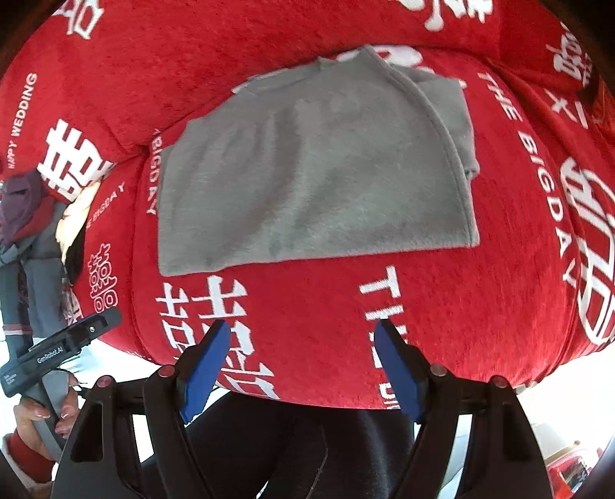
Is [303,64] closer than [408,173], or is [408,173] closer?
[408,173]

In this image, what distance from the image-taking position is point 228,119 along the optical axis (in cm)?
32.2

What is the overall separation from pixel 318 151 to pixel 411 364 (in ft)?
0.765

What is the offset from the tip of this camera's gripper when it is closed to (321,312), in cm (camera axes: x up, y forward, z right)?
(-2.2, 13.7, 2.2)

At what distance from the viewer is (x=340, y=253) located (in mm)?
241

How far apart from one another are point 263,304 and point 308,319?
0.200 ft

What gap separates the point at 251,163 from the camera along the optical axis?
0.921 feet

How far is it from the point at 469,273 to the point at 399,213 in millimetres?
103

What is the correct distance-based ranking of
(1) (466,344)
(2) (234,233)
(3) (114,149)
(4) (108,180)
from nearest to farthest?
(1) (466,344) < (2) (234,233) < (3) (114,149) < (4) (108,180)

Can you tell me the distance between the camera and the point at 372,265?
0.244 meters

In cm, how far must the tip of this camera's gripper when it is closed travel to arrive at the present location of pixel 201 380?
6.6

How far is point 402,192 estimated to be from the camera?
0.221 metres

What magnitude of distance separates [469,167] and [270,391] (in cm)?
39.8

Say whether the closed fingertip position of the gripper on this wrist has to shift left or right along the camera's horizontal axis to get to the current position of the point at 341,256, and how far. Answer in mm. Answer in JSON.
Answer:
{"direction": "right", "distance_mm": 41}

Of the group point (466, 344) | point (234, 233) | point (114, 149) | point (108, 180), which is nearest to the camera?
point (466, 344)

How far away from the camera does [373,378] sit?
0.828ft

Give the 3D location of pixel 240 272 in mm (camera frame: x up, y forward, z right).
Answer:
(-16, 304, -80)

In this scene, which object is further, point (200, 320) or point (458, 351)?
point (200, 320)

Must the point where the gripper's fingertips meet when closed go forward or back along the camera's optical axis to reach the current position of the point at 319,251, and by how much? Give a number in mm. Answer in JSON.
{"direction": "forward", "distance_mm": 118}

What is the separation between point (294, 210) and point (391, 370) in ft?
0.637

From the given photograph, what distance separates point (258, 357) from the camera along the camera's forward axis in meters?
0.304

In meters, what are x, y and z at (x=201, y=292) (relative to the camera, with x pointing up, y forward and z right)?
(-0.048, 0.329, -0.148)

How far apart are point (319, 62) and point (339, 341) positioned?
0.408m

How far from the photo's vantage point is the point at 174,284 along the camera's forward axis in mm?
352

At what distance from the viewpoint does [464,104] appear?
193 mm

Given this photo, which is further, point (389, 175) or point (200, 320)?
point (200, 320)

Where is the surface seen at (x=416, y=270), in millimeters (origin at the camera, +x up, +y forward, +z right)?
(-11, 228, 122)
